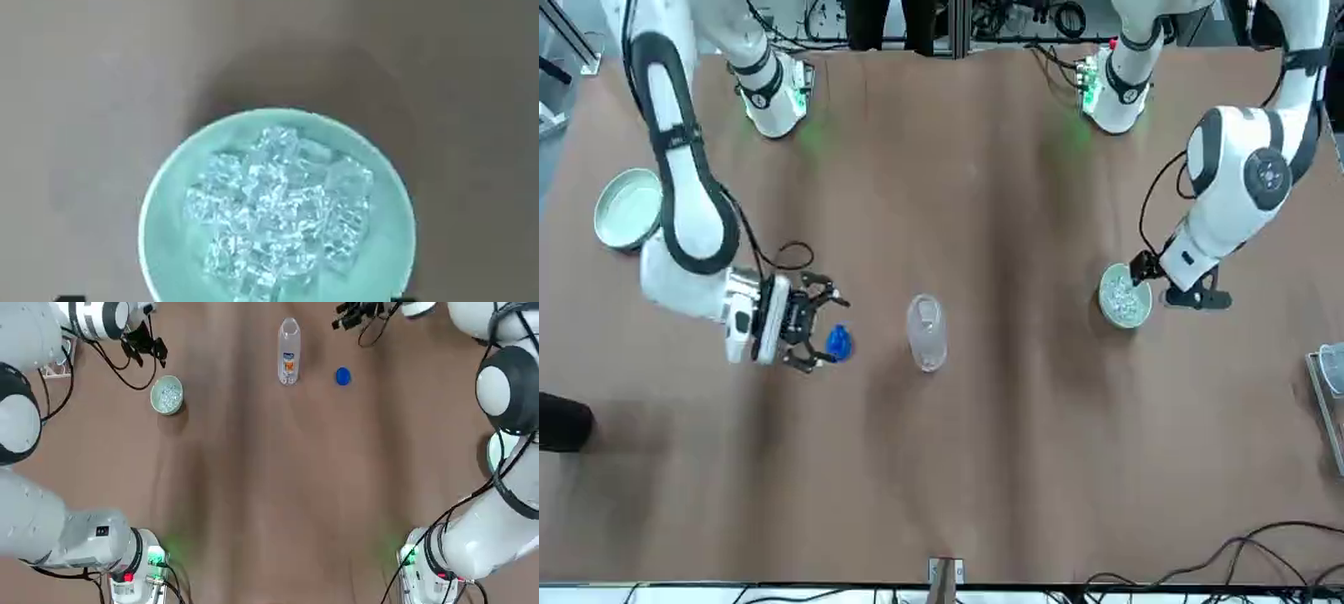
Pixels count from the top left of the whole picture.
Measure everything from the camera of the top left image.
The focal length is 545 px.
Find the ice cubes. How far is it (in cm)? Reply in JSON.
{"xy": [278, 210], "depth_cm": 29.2}
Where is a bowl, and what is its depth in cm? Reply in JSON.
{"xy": [149, 277], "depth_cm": 26.8}
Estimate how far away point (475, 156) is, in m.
0.304
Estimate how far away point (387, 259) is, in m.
0.276
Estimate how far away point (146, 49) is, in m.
0.295
